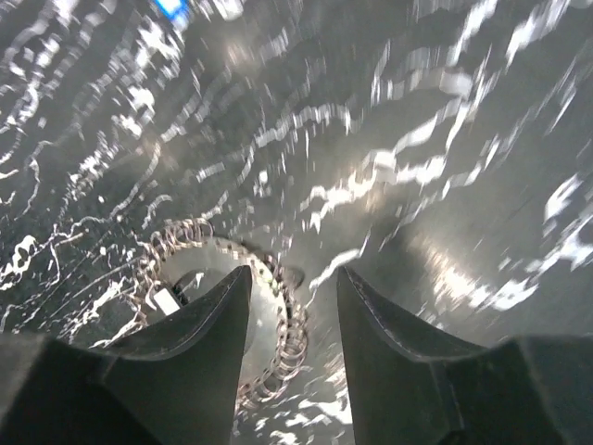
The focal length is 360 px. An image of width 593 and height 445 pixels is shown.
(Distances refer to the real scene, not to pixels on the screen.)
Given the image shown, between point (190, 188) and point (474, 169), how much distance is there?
23.0cm

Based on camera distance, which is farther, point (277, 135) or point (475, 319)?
point (277, 135)

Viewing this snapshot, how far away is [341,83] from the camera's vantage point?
285 mm

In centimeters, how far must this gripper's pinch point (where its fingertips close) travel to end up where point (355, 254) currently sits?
14.5

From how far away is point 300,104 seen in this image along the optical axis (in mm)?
293

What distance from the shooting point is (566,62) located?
0.813 feet

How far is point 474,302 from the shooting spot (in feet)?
0.87

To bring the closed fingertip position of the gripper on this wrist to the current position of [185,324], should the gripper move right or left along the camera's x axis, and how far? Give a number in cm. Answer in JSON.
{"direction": "left", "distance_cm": 2.5}

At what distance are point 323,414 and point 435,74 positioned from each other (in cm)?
28.0

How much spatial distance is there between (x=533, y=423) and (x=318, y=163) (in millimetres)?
267

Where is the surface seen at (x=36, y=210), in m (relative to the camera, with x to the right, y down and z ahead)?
(-0.261, -0.015, 0.361)

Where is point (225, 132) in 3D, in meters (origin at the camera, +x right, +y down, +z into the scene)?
(-0.061, -0.080, 0.309)

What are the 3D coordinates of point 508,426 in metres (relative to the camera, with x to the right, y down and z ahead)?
(0.022, 0.021, 0.037)

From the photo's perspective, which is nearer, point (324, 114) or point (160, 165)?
point (324, 114)

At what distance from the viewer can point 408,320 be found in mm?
89

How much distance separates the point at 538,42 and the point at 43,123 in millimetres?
434

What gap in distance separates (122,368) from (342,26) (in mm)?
302

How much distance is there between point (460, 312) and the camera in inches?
10.58

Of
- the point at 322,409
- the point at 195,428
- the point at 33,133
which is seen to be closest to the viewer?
the point at 195,428

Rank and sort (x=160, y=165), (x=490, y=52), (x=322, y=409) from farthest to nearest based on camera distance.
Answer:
(x=160, y=165) > (x=322, y=409) > (x=490, y=52)

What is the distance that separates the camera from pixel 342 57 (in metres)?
0.28

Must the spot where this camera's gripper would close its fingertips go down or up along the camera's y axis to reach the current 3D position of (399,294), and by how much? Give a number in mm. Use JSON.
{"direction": "down", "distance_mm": 33}

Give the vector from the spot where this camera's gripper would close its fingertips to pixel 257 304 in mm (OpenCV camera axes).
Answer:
(-32, 45, 152)

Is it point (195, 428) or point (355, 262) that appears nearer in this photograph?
point (195, 428)

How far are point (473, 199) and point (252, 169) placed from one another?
6.84 inches

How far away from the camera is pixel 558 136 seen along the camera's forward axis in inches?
9.85

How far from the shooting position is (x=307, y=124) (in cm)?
29.2
